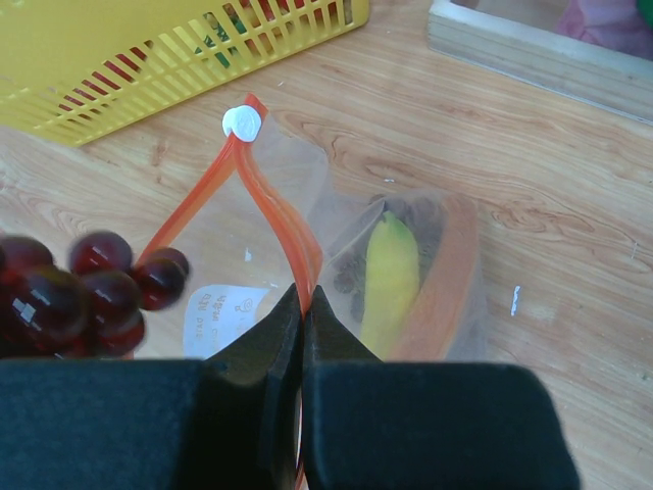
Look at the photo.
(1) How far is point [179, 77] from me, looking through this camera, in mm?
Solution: 403mm
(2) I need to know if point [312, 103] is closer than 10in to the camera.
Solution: no
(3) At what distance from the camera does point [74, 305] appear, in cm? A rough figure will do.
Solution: 10cm
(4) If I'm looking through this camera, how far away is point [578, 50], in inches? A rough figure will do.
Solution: 12in
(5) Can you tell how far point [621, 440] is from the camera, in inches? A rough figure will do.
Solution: 12in
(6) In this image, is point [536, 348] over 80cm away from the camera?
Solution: no
